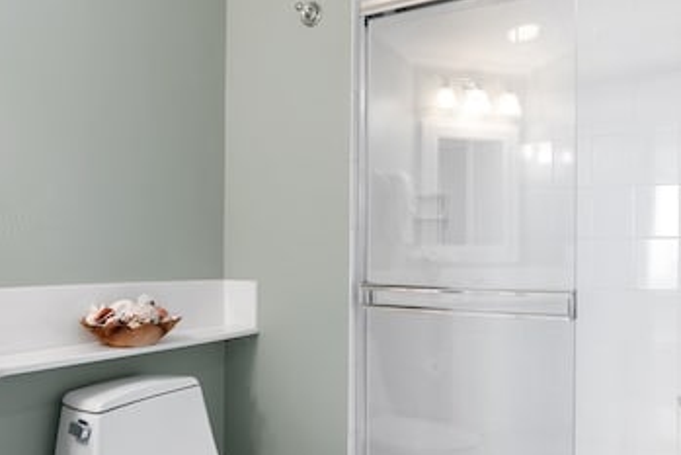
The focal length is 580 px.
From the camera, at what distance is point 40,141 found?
1.54m

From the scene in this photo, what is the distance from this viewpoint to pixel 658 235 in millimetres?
2199

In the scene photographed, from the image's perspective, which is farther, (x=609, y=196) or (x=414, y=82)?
(x=609, y=196)

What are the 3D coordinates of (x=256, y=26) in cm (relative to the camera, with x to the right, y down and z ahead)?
(-29, -71, 208)

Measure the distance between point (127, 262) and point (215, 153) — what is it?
0.53 metres

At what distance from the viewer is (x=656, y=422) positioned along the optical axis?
2188mm

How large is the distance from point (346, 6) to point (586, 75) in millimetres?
1088

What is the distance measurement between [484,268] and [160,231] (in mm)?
1019

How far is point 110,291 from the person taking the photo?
1.69 metres

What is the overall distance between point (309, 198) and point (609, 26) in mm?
1438

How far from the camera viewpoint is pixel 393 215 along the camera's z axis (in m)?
1.83

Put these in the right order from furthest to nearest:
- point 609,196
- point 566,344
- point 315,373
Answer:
point 609,196 > point 315,373 > point 566,344

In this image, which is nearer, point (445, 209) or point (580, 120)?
point (445, 209)

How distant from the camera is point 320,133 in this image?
1.92m

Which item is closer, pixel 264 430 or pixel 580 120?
pixel 264 430

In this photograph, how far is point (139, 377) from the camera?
168 centimetres

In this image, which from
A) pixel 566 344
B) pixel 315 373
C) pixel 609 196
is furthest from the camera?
pixel 609 196

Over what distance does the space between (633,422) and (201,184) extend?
1.90 m

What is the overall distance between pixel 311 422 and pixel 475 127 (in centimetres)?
107

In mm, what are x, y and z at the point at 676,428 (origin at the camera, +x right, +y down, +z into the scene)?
(1306, 781, 2156)

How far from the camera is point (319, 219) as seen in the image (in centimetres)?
190

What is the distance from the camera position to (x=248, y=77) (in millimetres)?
2083

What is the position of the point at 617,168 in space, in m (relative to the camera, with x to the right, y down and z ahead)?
(1.11, -0.23, 2.29)
